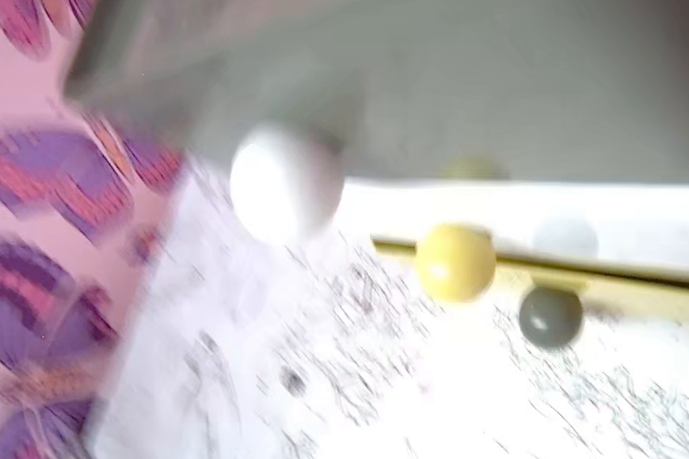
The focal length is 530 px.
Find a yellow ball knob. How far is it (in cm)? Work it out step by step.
Location: (457, 253)
Endpoints: (415, 263), (496, 263)
Apparent size = 496 - 415 = 81 px
True size ≈ 2.8 cm
Depth = focal length × true size / apparent size = 530 × 2.8 / 81 = 18.3 cm
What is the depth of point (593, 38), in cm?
7.2
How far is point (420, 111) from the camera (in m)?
0.10
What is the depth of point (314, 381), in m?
0.39
